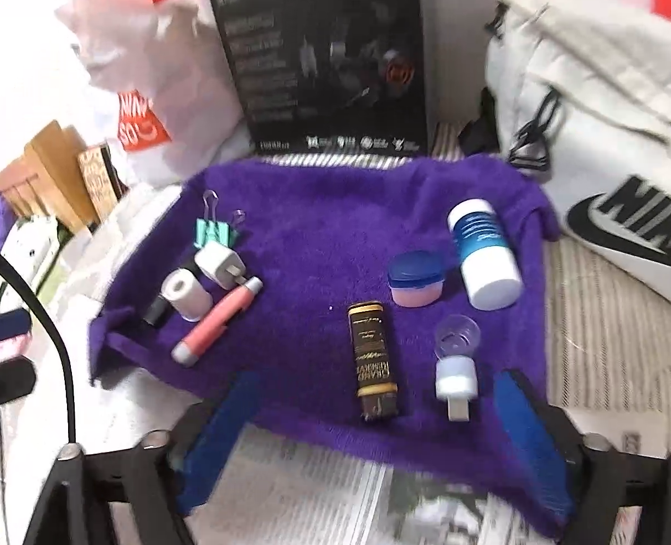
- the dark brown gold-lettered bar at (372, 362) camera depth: 8 in
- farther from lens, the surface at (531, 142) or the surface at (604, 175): the surface at (531, 142)
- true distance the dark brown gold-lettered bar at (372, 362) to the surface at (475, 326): 3 in
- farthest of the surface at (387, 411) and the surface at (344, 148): the surface at (344, 148)
